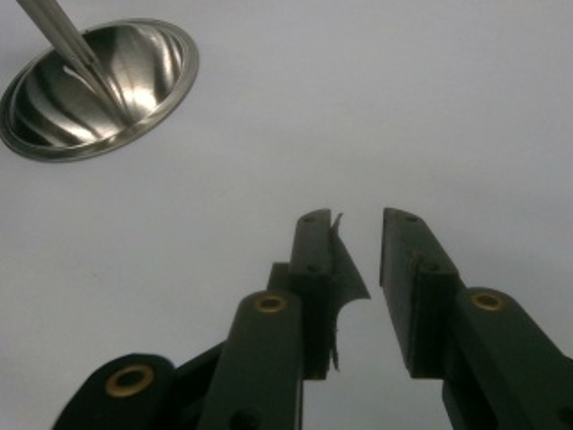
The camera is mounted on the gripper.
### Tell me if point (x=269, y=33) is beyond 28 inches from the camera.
No.

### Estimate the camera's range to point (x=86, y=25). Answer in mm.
Approximately 345 millimetres.

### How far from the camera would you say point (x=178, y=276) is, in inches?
Approximately 8.0 inches.

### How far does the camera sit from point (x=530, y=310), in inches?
Approximately 6.2 inches.

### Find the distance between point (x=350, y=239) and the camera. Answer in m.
Approximately 0.192 metres.

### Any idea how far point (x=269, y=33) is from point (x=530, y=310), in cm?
Approximately 24.7 centimetres.

